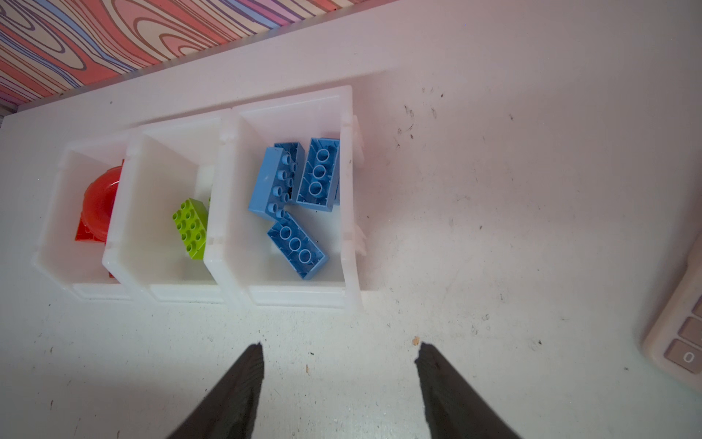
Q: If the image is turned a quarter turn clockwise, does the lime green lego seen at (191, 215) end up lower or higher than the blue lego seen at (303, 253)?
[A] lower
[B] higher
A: [B] higher
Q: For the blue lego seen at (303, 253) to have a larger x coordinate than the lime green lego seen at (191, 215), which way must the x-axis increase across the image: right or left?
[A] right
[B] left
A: [A] right
